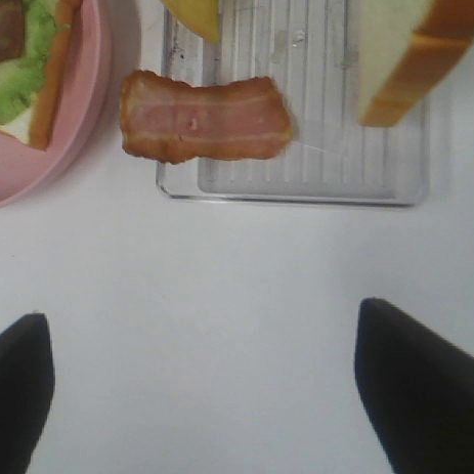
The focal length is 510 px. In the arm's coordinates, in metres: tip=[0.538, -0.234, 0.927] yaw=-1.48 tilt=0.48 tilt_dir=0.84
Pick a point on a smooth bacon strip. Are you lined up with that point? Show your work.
Smooth bacon strip: pixel (175, 121)
Where the gripper would land: (291, 258)
Offset right in the image ~ -0.060 m
Offset up in the image ~ 0.076 m
Image right, in the arm's axes = (cos(yaw), sin(yaw)) = (cos(-1.48), sin(-1.48)) = (0.091, -0.996)
Image up, in the arm's axes = (-sin(yaw), cos(yaw)) = (0.996, 0.091)
Move = offset right * image right + offset up * image up = -0.060 * (0.091, -0.996) + 0.076 * (0.996, 0.091) = (0.070, 0.067) m
Goal = tip + move = (0.538, -0.234) + (0.070, 0.067) = (0.608, -0.167) m
Distance to move = sqrt(0.070**2 + 0.067**2) = 0.097 m
Lined up (within 0.02 m)? 0.097 >= 0.02, so no
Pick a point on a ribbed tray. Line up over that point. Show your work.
Ribbed tray: pixel (291, 33)
Where the gripper would land: (291, 258)
Offset right in the image ~ -0.004 m
Offset up in the image ~ 0.133 m
Image right, in the arm's axes = (cos(yaw), sin(yaw)) = (cos(-1.48), sin(-1.48)) = (0.091, -0.996)
Image up, in the arm's axes = (-sin(yaw), cos(yaw)) = (0.996, 0.091)
Move = offset right * image right + offset up * image up = -0.004 * (0.091, -0.996) + 0.133 * (0.996, 0.091) = (0.132, 0.016) m
Goal = tip + move = (0.538, -0.234) + (0.132, 0.016) = (0.670, -0.218) m
Distance to move = sqrt(0.132**2 + 0.016**2) = 0.133 m
Lined up before moving (within 0.02 m)? 0.133 >= 0.02, so no
